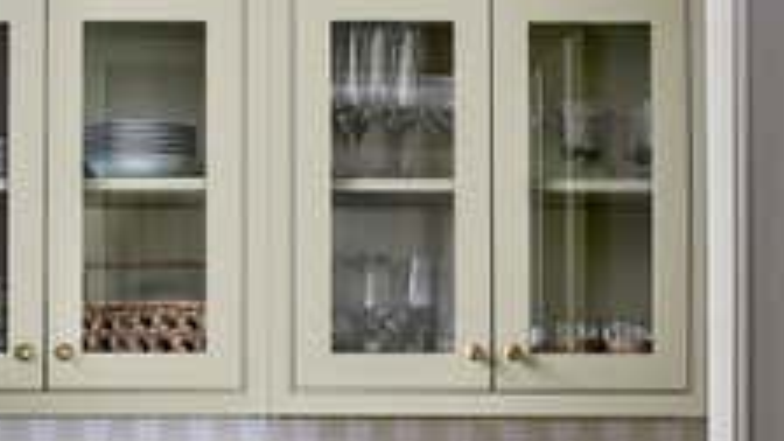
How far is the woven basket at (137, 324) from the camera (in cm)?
327.5
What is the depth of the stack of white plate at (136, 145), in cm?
327.3
